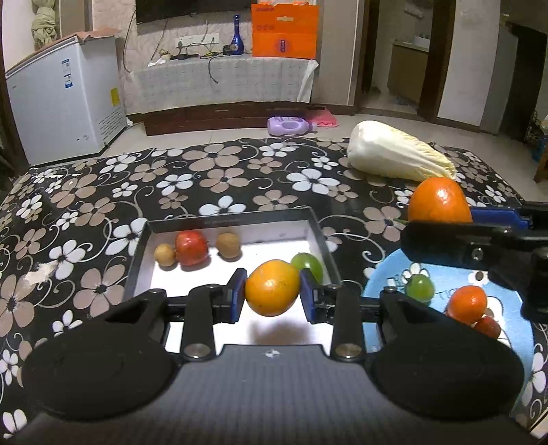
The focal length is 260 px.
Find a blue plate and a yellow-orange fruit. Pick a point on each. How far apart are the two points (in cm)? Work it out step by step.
Blue plate: at (444, 274), depth ≈ 22.7 cm
Yellow-orange fruit: at (272, 286), depth ≈ 13.0 cm
Gap in the image plane ≈ 18.8 cm
Depth gap = 22.7 - 13.0 = 9.7 cm
Straight-line distance = √(gap in the image plane² + depth gap²) = √(18.8² + 9.7²) = 21.2 cm
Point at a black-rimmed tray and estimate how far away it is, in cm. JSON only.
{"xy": [318, 229], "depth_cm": 23.7}
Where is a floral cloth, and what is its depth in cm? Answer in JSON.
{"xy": [205, 177], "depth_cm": 37.9}
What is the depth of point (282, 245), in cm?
27.3
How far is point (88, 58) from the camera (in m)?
1.06
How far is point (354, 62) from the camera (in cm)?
175.6
